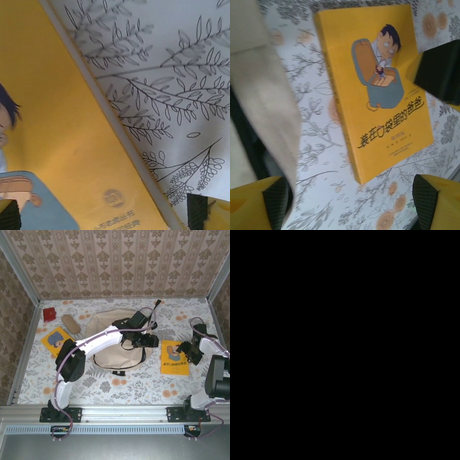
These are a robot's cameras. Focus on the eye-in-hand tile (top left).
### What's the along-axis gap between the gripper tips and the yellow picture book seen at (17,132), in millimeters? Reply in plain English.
Ignoring sideways offset, the yellow picture book seen at (17,132) is ahead of the fingertips along the gripper's pointing direction by 21 millimeters.

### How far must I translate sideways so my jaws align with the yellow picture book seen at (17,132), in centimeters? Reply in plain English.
The left-right offset of the yellow picture book seen at (17,132) with respect to the end effector is 4 centimeters left.

